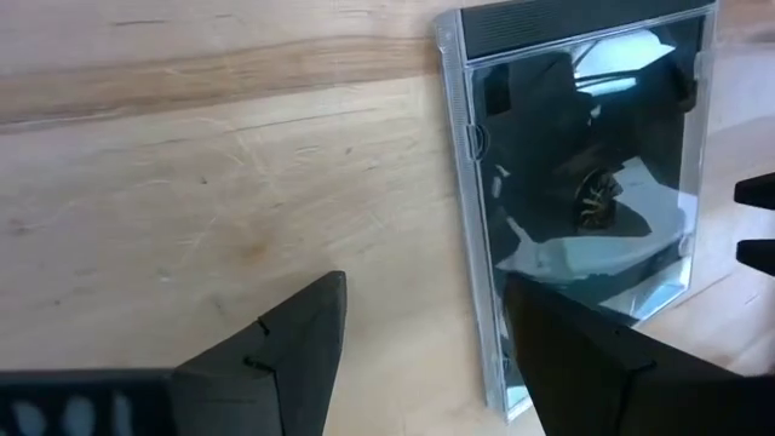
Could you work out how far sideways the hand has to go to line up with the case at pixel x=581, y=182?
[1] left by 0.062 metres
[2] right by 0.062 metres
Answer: 2
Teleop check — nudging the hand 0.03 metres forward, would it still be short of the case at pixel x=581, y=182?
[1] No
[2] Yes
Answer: 2
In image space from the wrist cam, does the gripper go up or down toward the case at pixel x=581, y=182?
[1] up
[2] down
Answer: 1
